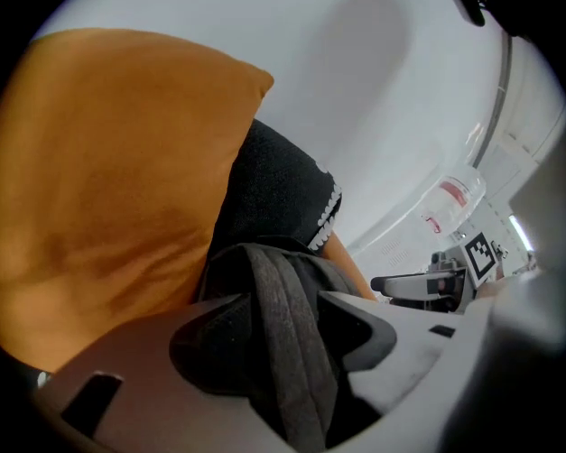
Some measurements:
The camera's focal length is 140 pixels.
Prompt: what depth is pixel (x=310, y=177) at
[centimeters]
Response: about 25.0 cm

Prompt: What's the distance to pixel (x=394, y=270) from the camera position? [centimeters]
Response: about 67.8 cm

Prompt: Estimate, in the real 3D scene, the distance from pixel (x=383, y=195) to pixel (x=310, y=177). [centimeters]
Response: about 56.4 cm

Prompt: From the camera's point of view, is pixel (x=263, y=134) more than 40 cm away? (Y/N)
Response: N

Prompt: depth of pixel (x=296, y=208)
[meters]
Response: about 0.259 m

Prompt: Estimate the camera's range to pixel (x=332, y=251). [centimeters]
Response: about 34.1 cm

